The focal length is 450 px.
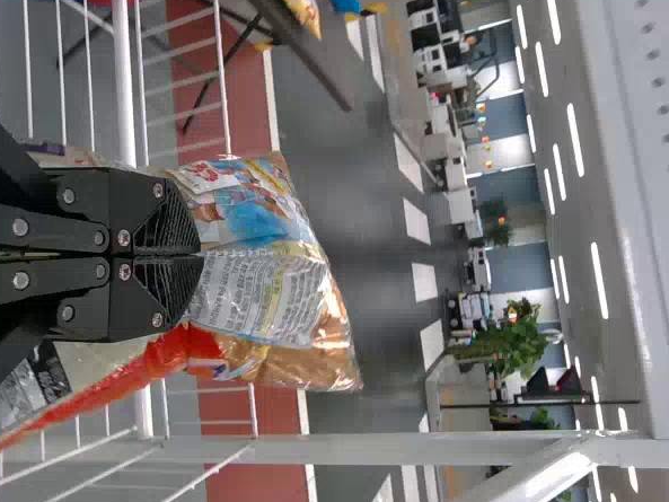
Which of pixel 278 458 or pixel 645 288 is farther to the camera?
pixel 278 458

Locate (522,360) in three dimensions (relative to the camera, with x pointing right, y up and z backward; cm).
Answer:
(259.9, -151.5, -601.7)

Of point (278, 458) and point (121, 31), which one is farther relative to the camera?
point (121, 31)

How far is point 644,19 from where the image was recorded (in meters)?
0.242

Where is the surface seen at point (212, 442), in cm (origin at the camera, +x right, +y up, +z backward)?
(-9.1, -14.4, -33.4)

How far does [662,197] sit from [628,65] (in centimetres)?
7.7

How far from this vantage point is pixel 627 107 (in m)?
0.241

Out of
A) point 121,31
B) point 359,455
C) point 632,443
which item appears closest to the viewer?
point 632,443

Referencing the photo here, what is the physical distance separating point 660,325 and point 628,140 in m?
0.103

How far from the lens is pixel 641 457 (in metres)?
0.224

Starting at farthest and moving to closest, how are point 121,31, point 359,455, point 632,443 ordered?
point 121,31 → point 359,455 → point 632,443

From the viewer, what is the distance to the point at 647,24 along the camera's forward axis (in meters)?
0.241

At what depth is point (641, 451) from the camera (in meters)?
0.224

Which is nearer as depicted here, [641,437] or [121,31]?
[641,437]

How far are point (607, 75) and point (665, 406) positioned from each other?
0.185 meters

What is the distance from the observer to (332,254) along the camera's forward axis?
3.446 m

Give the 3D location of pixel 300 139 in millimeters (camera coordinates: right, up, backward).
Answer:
(-243, 811, -3234)

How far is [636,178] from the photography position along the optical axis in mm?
237

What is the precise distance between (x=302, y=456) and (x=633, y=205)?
0.834 ft

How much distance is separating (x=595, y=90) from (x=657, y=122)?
37 millimetres

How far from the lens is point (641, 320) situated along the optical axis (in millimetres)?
232

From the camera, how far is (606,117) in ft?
0.802

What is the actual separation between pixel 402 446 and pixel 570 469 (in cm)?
10.0
